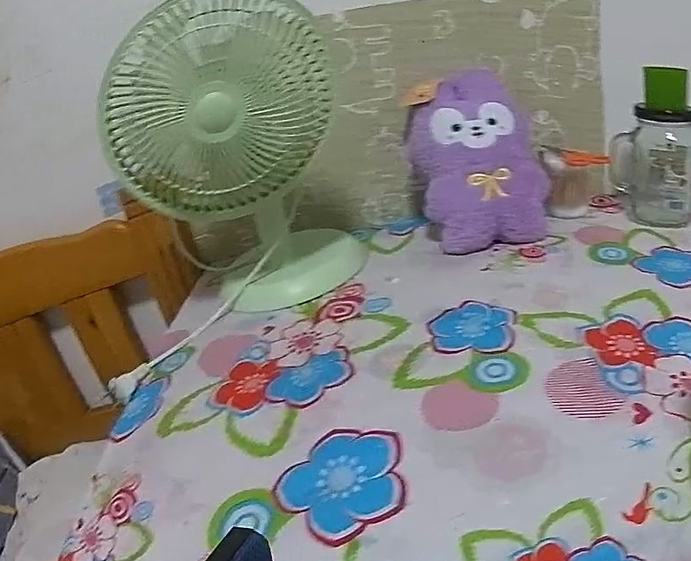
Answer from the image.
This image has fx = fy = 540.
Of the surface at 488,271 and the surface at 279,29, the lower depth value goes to the surface at 279,29.
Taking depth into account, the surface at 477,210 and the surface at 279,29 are 0.28 m apart.
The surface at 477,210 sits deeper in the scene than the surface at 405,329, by 0.09 m.
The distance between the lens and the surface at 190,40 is 0.41 m.
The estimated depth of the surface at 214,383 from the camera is 0.45 m.
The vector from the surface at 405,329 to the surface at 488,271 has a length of 0.12 m.
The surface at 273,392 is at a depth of 0.42 m.
